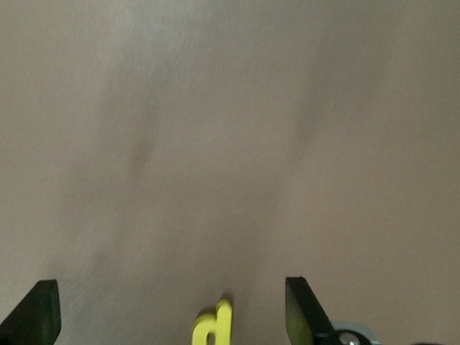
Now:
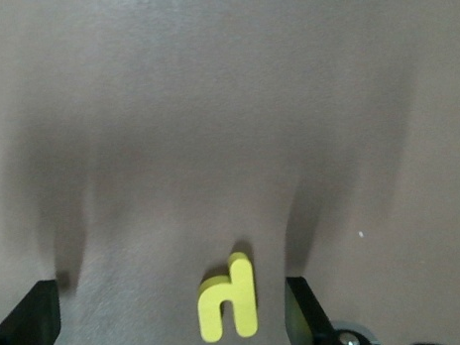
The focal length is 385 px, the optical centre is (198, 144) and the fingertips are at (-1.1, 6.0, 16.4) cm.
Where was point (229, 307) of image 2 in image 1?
[212, 338]
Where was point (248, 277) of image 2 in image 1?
[228, 318]
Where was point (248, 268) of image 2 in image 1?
[229, 311]
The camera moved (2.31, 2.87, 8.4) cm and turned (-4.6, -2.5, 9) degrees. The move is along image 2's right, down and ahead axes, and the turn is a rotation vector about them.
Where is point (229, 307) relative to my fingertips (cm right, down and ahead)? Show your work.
Same point in image 1: (212, 338)
Lens distortion: small
With the camera's turn undone = (212, 338) rotated by (4.6, 2.5, -9) degrees = (255, 296)
Shift in x = 255 - 229 = 26 px
Pixels from centre = 255 - 198 = 57 px
Depth = (focal length * move right - pixels from centre * move ahead) / shift = (385 * 2.31 - 57 * 8.4) / 26 = (889.35 - 478.8) / 26 = 410.55 / 26 = 15.8 cm
Right of the camera = (x - centre x) * depth / focal length = (229 - 198) * 15.8 / 385 = 1.3 cm
Down from the camera = (y - centre y) * depth / focal length = (307 - 144) * 15.8 / 385 = 6.7 cm
From the fingertips = (right, down, depth) - fingertips = (1.3, 6.7, 15.8) - (-1.1, 6.0, 16.4) = (2.4, 0.7, -0.6) cm
Would the fingertips close on that exact spot? maybe
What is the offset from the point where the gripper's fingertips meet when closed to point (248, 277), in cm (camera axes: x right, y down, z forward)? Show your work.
Same point in image 1: (228, 318)
Lens distortion: small
With the camera's turn undone = (228, 318) rotated by (4.6, 2.5, -9) degrees = (268, 275)
Shift in x = 268 - 248 = 20 px
Pixels from centre = 268 - 198 = 70 px
Depth = (focal length * move right - pixels from centre * move ahead) / shift = (385 * 2.31 - 70 * 8.4) / 20 = (889.35 - 588) / 20 = 301.35 / 20 = 15.1 cm
Right of the camera = (x - centre x) * depth / focal length = (248 - 198) * 15.1 / 385 = 2.0 cm
Down from the camera = (y - centre y) * depth / focal length = (277 - 144) * 15.1 / 385 = 5.2 cm
From the fingertips = (right, down, depth) - fingertips = (2.0, 5.2, 15.1) - (-1.1, 6.0, 16.4) = (3.1, -0.8, -1.3) cm
Would the fingertips close on that exact spot? maybe
